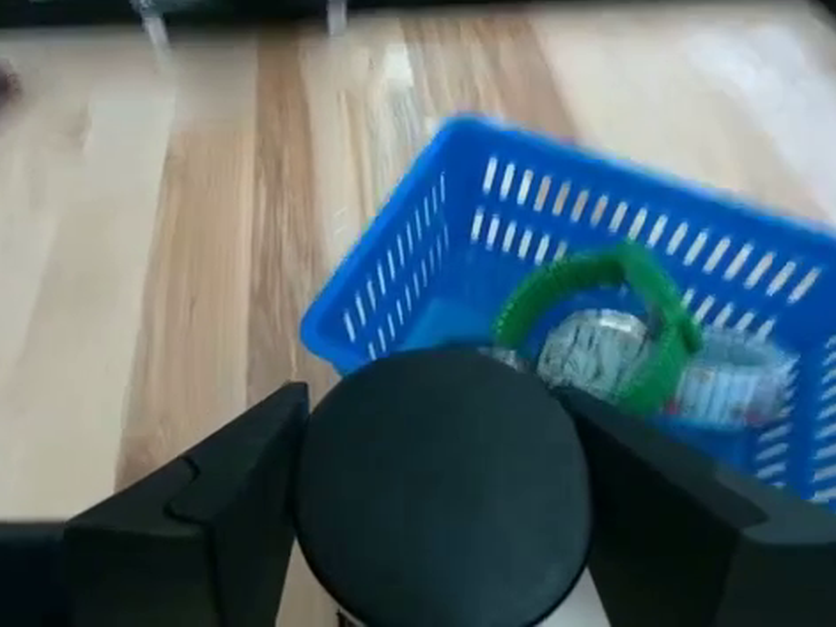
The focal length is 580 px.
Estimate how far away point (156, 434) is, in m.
0.201
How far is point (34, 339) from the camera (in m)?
0.223
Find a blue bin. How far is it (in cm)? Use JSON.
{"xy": [510, 201], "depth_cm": 22.2}
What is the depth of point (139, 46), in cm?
33.9
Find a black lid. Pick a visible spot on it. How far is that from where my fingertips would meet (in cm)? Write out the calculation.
Where the fingertips would meet: pixel (432, 410), depth ≈ 10.9 cm
Black lid: pixel (443, 509), depth ≈ 8.5 cm
Forward = object depth - fingertip depth = 8.5 - 10.9 = -2.4 cm
Right of the fingertips ≈ -0.1 cm
Down from the fingertips ≈ 1.1 cm
Total distance = sqrt(forward^2 + right^2 + down^2) = sqrt((-2.4)^2 + (-0.1)^2 + 1.1^2) = 2.6 cm
